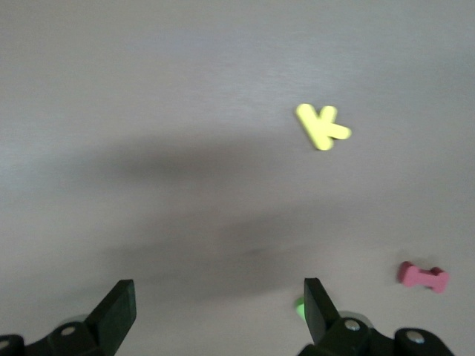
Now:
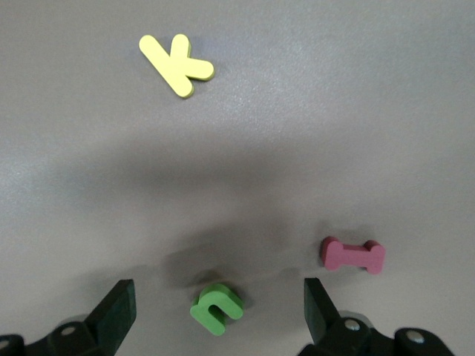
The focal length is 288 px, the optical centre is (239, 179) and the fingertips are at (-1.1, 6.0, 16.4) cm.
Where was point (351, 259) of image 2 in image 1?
[421, 280]
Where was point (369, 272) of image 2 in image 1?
[434, 291]
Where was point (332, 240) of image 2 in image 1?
[408, 264]
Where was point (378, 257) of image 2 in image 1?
[443, 281]
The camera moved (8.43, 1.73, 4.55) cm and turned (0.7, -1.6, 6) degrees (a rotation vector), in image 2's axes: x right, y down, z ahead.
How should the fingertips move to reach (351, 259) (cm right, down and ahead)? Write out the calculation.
Match in image 1: (421, 280)
Lens distortion: small
Without the rotation = (421, 280) rotated by (-0.7, 1.6, -6) degrees = (443, 265)
Disparity in x = 443 - 351 = 92 px
Pixels from centre = 443 - 239 = 204 px
Depth = (focal length × move right - pixels from centre × move ahead) / disparity = (288 × 8.43 - 204 × 4.55) / 92 = (2427.84 - 928.2) / 92 = 1499.64 / 92 = 16.3 cm
Right of the camera = (x - centre x) × depth / focal length = (351 - 239) × 16.3 / 288 = 6.3 cm
Down from the camera = (y - centre y) × depth / focal length = (259 - 179) × 16.3 / 288 = 4.5 cm
From the fingertips = (right, down, depth) - fingertips = (6.3, 4.5, 16.3) - (-1.1, 6.0, 16.4) = (7.4, -1.5, -0.1) cm
Would closing now pinch that exact spot? no
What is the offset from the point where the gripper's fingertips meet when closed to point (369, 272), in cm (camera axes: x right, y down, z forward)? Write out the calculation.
Match in image 1: (434, 291)
Lens distortion: small
Without the rotation = (434, 291) rotated by (-0.7, 1.6, -6) degrees = (458, 275)
Disparity in x = 458 - 369 = 89 px
Pixels from centre = 458 - 239 = 219 px
Depth = (focal length × move right - pixels from centre × move ahead) / disparity = (288 × 8.43 - 219 × 4.55) / 89 = (2427.84 - 996.45) / 89 = 1431.39 / 89 = 16.1 cm
Right of the camera ≈ 7.4 cm
Down from the camera ≈ 5.3 cm
From the fingertips = (right, down, depth) - fingertips = (7.4, 5.3, 16.1) - (-1.1, 6.0, 16.4) = (8.5, -0.7, -0.3) cm
Would closing now pinch that exact spot? no
